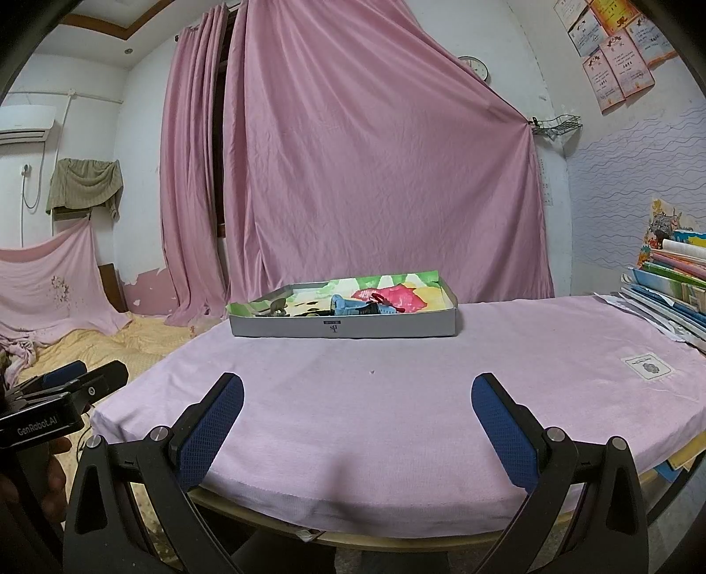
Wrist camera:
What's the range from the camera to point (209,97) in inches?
45.4
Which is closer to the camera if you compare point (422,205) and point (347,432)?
point (347,432)
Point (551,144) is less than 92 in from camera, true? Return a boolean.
True
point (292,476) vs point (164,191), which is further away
point (164,191)
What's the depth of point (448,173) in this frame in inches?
41.8
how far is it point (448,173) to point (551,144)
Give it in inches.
26.9
